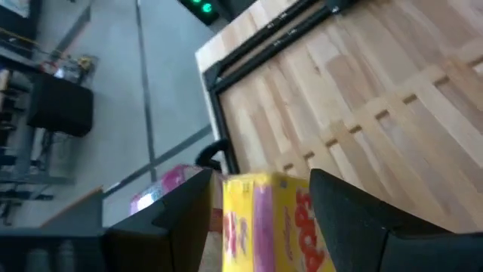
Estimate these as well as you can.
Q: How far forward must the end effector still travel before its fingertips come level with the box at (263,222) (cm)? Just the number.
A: 1.4
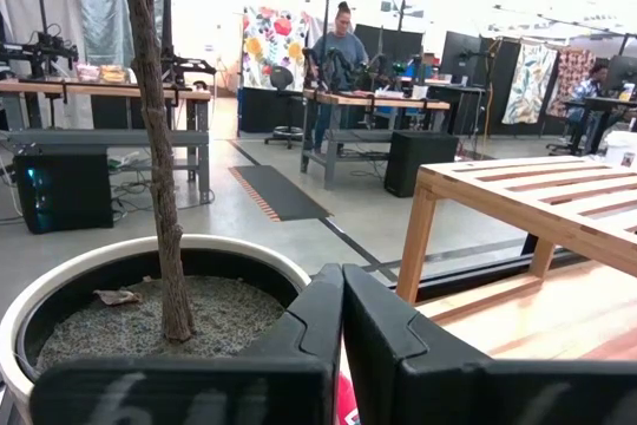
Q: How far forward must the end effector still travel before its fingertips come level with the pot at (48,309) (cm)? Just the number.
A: 11.3
